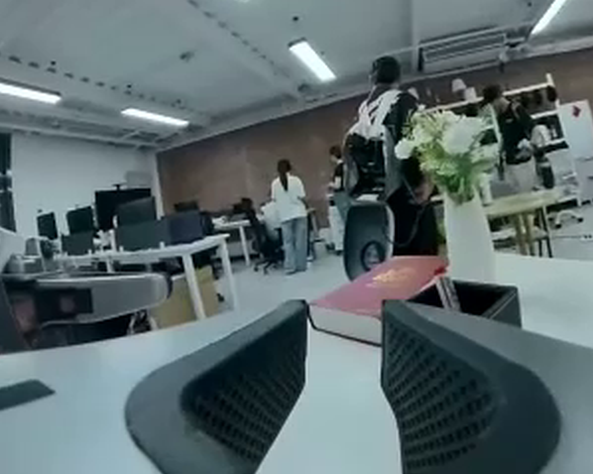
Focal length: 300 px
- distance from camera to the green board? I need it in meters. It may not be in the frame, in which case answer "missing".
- missing
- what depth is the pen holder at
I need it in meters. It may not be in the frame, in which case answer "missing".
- Approximately 0.22 m.
